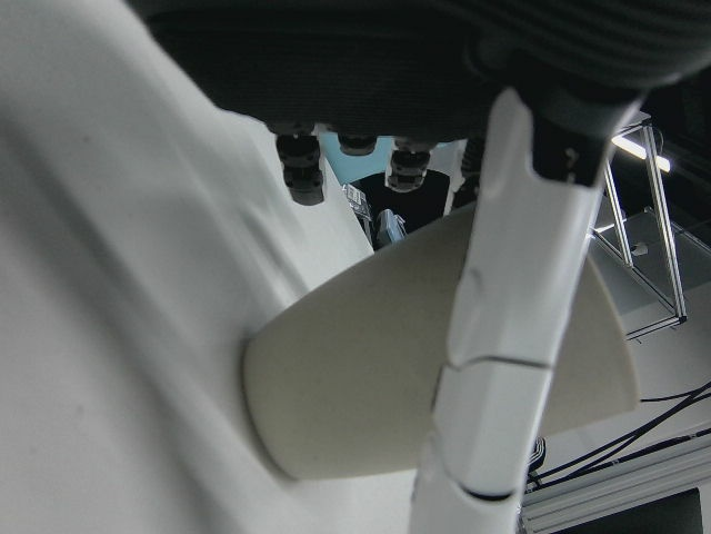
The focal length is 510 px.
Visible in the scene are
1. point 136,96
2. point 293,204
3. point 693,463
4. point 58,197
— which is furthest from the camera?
point 693,463

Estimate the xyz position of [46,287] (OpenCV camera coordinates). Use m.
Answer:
(-0.062, 0.005, 0.103)

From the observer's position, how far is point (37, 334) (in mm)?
96

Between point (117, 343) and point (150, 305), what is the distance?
0.02 metres

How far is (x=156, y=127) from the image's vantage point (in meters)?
0.18

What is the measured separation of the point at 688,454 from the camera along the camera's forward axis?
72.3 cm

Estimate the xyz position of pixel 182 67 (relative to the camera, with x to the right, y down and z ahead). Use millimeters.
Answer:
(-28, -31, 81)

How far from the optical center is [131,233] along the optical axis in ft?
0.45

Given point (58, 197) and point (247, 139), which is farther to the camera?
point (247, 139)

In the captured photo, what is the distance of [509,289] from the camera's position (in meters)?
0.08

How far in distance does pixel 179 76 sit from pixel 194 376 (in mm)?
140

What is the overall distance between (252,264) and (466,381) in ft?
0.46

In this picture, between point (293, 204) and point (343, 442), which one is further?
point (293, 204)

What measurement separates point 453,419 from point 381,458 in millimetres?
71

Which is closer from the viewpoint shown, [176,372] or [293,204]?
[176,372]

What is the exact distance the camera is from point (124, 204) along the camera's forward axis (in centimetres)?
14.1

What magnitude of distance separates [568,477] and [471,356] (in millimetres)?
794

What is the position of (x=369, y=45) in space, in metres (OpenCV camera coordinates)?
(0.002, -0.033, 0.076)

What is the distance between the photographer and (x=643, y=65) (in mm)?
61

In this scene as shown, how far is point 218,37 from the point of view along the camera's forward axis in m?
0.08

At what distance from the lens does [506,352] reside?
3.26 inches

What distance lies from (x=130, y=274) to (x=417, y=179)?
10.7 centimetres

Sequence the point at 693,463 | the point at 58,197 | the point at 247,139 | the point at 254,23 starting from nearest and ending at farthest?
the point at 254,23 < the point at 58,197 < the point at 247,139 < the point at 693,463
